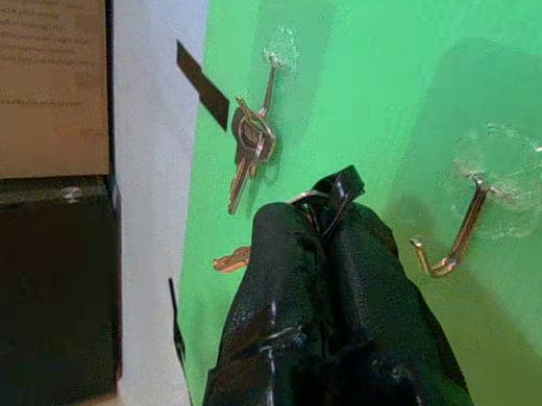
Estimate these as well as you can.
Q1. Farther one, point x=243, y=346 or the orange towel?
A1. no orange towel visible

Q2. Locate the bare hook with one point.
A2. x=462, y=234

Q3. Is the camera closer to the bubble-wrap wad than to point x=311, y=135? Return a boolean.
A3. bubble-wrap wad not visible

